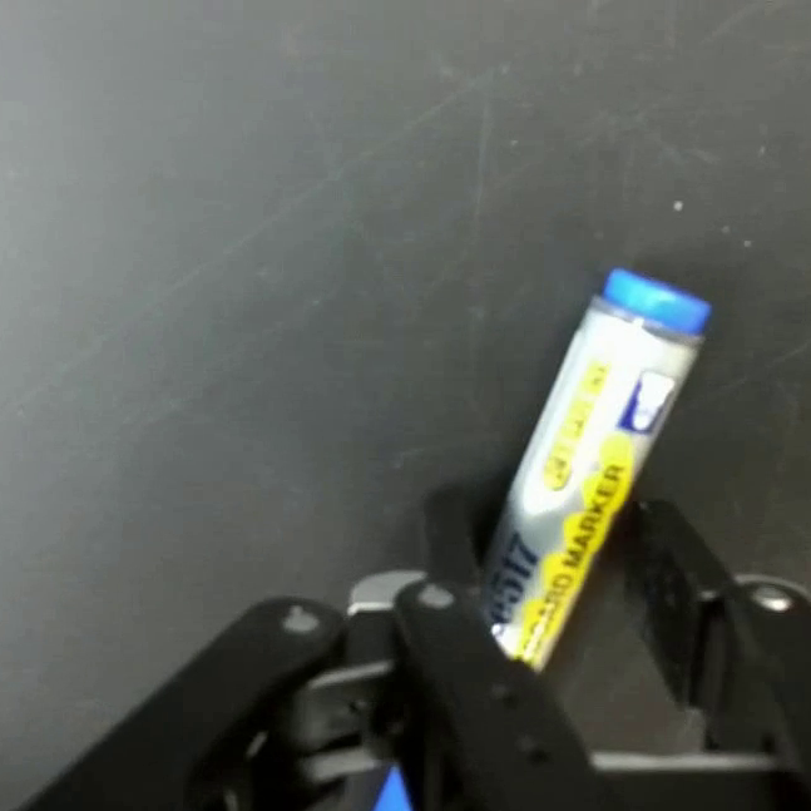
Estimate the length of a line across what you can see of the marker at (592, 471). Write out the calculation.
Actual size ≈ 1.9 cm
Opposite edges: (531, 441), (630, 490)
Size in the image = √((630 − 531)² + (490 − 441)²) = 110 px
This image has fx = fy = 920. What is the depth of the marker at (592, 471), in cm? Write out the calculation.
Distance from the camera = focal length × actual size / size in the image = 920 × 1.9 / 110 = 15.9 cm
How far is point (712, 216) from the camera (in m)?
0.160
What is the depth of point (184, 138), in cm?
14.9
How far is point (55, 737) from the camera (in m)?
0.189
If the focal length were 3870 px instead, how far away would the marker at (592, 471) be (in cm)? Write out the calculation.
Distance from the camera = focal length × actual size / size in the image = 3870 × 1.9 / 110 = 66.8 cm
